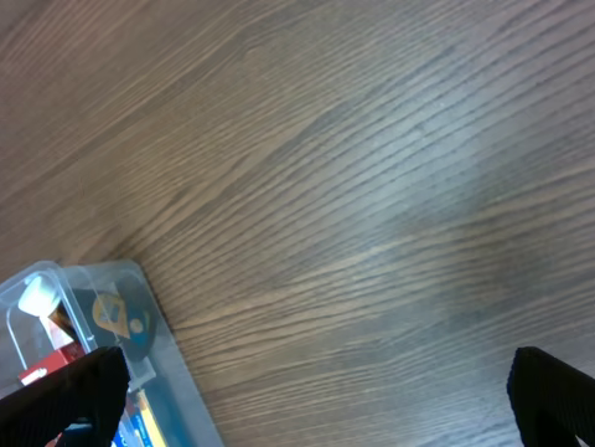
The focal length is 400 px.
3D distance between point (x=136, y=328) and point (x=189, y=371) (centimeters): 7.1
which nearer point (x=414, y=46) or point (x=27, y=83): point (x=414, y=46)
viewer distance to point (x=371, y=373) (centimeters): 34.3
point (x=482, y=219) camera distance (centimeters): 30.1
point (x=136, y=328) depth (from camera) (centimeters): 38.8
measured depth of point (x=172, y=96) (centimeters): 39.1
